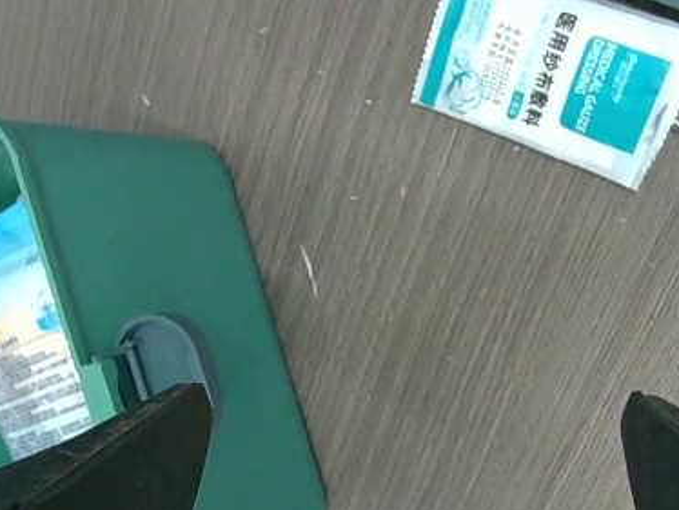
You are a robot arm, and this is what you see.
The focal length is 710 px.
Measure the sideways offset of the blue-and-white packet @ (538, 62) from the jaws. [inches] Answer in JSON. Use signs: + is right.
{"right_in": 1.8}
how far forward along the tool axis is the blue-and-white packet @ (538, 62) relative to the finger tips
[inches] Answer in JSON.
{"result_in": 6.6}
